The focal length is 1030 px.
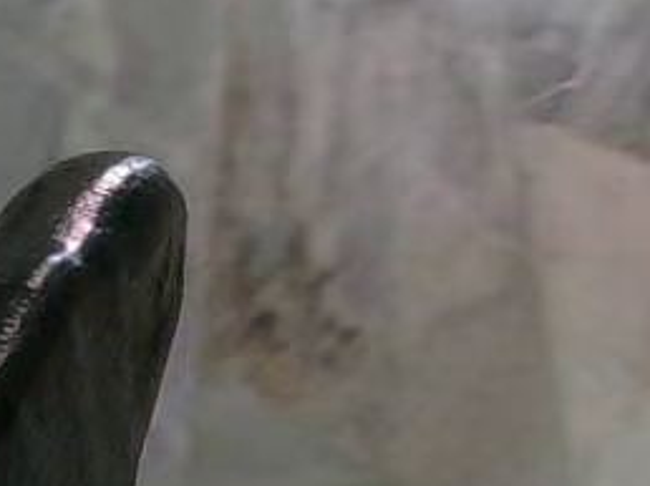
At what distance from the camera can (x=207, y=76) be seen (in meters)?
1.161

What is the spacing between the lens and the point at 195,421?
36.15 inches

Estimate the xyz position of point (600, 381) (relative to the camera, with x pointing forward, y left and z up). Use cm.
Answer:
(85.0, -23.1, -11.6)

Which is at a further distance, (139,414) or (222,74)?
(222,74)

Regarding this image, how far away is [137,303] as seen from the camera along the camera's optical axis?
90 millimetres

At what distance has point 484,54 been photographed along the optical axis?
1.094 m

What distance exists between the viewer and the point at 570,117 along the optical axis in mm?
1013

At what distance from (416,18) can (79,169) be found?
42.85 inches

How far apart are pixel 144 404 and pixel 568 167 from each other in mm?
920

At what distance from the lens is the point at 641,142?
3.202ft

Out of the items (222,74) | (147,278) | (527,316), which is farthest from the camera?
(222,74)

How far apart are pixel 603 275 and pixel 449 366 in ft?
0.522

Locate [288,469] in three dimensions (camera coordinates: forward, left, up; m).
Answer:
(0.877, 0.025, -0.185)

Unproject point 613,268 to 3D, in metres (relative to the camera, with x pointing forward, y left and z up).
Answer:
(0.902, -0.259, -0.024)

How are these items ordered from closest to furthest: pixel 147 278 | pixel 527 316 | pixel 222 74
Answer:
pixel 147 278 → pixel 527 316 → pixel 222 74

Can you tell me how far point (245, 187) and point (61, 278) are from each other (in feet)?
3.201

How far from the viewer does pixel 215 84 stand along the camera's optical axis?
1152mm

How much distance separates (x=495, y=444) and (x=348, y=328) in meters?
0.170

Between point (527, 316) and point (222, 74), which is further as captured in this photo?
point (222, 74)

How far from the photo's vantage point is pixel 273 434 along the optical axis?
2.938 ft

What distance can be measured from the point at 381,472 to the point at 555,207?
29.2 centimetres

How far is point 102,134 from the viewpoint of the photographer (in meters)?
1.138

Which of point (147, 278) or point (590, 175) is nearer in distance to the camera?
point (147, 278)
